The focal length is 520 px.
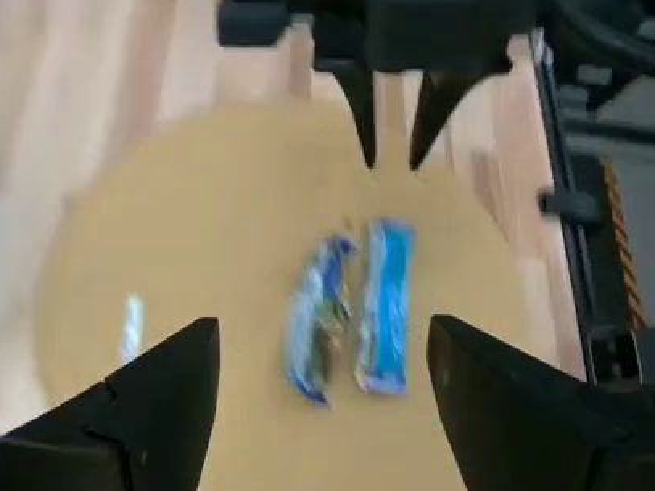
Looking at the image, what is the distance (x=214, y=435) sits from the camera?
1.148ft

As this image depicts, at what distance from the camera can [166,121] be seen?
0.435 metres

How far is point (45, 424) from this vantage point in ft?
0.198

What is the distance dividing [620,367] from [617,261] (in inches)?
4.67

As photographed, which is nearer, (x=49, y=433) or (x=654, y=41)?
(x=49, y=433)

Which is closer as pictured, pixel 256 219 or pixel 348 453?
pixel 348 453

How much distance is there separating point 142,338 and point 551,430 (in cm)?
33.8

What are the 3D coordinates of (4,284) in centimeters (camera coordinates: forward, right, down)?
(35.6, -23.4, 2.8)

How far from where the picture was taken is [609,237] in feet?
1.614

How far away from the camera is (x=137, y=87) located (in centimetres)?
44.1

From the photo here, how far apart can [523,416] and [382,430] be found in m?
0.323

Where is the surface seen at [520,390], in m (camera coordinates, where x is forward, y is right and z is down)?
(0.075, 0.027, 0.020)

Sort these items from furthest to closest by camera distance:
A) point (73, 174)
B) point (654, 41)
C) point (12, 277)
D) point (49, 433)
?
point (654, 41), point (73, 174), point (12, 277), point (49, 433)

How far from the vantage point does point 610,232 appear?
49.5 centimetres

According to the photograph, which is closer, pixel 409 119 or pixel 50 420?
pixel 50 420

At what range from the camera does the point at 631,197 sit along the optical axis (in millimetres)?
1653

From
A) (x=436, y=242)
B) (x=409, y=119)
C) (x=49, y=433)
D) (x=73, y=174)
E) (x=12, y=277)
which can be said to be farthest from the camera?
(x=409, y=119)

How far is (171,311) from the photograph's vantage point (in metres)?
0.374

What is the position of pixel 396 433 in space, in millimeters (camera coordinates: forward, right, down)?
(379, 49, 136)

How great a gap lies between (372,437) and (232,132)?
26.9 centimetres

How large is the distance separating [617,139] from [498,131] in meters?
1.452

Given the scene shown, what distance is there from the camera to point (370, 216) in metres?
0.440

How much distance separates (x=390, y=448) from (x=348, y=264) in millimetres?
139
